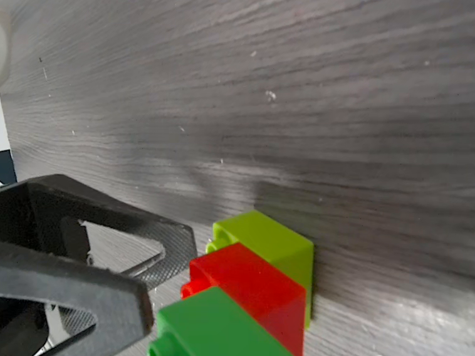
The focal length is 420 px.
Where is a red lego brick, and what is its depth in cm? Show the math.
Pixel: (264, 292)
Endpoints: (197, 258), (303, 337)
Size in the image = √((303 - 197)² + (337 - 258)²) = 132 px
Physical size ≈ 3.7 cm
Distance = focal length · physical size / size in the image = 420 · 3.7 / 132 = 11.8 cm
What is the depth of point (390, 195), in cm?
11.3
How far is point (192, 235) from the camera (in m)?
0.172
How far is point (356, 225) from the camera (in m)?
0.125
